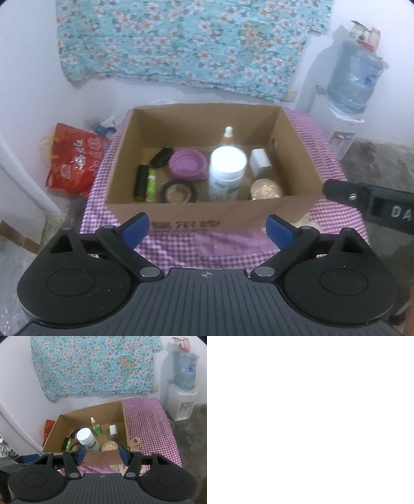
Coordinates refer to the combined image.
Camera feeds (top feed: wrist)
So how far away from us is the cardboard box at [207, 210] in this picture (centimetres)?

23.6 centimetres.

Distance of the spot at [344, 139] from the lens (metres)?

0.885 metres.

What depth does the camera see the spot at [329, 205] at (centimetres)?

33.1 centimetres.

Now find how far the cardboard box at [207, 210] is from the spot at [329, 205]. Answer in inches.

10.5 inches.

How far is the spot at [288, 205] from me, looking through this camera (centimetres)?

24.8 centimetres.

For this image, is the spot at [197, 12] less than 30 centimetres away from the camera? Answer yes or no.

No.

